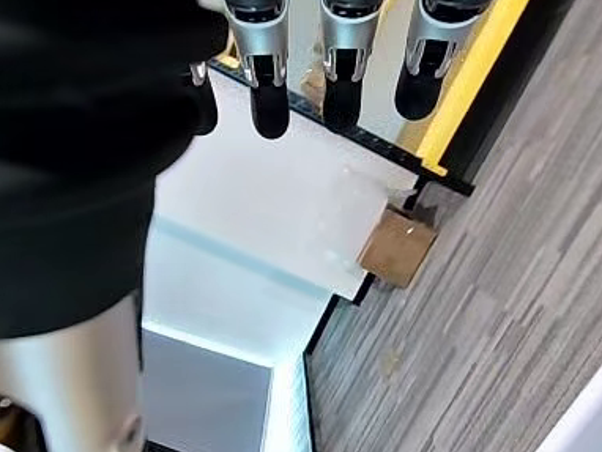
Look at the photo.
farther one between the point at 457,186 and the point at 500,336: The point at 457,186
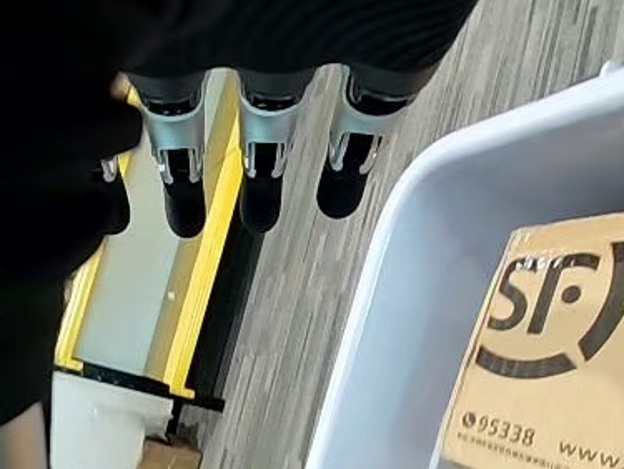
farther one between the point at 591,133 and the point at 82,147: The point at 591,133
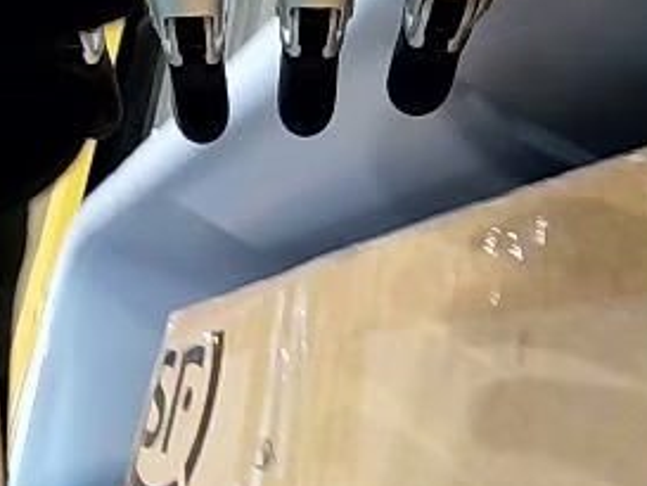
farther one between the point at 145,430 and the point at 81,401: The point at 81,401
